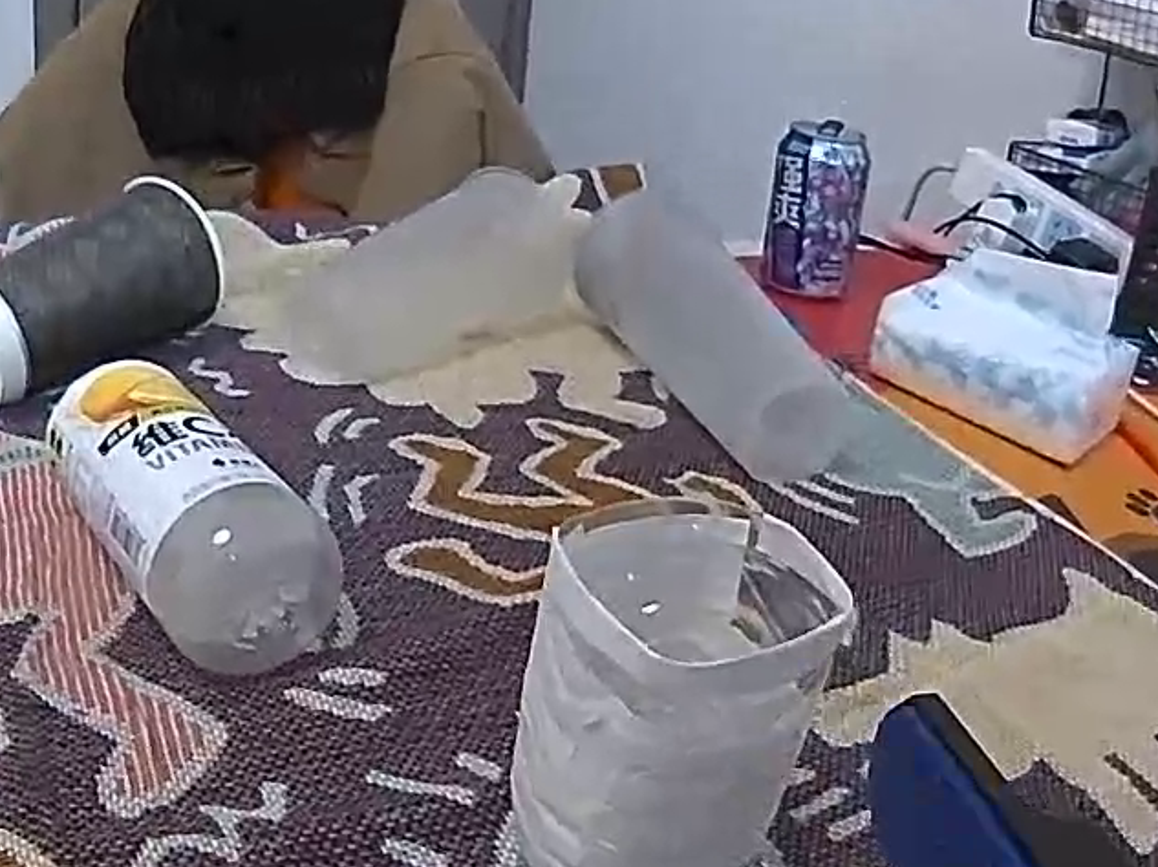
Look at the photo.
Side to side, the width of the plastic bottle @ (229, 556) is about 57 millimetres.
